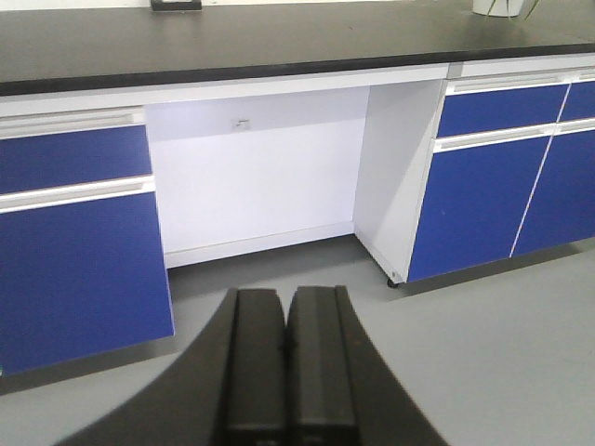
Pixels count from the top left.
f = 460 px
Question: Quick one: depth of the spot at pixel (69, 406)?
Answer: Looks like 107.0 centimetres.

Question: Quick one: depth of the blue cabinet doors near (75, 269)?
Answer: Looks like 97.8 centimetres.

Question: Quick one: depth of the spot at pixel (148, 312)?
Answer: Looks like 109.7 centimetres.

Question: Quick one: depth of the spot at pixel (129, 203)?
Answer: Looks like 95.2 centimetres.

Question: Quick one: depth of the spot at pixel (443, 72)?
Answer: Looks like 104.3 centimetres.

